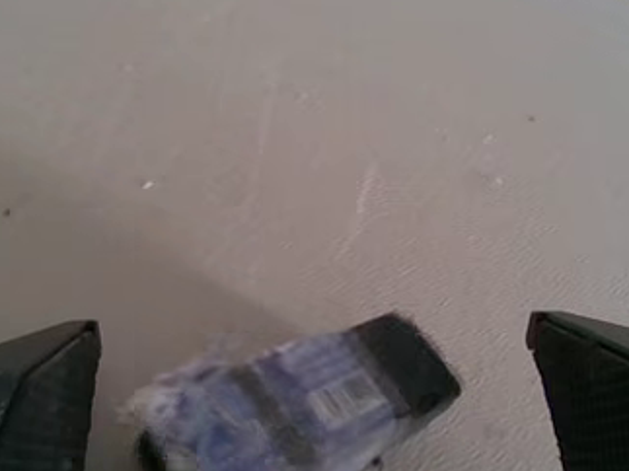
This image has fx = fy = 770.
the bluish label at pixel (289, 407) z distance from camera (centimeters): 10.1
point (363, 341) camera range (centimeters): 11.4
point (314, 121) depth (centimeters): 16.7
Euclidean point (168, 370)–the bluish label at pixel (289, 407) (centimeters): 2.0
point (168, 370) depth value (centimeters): 10.9
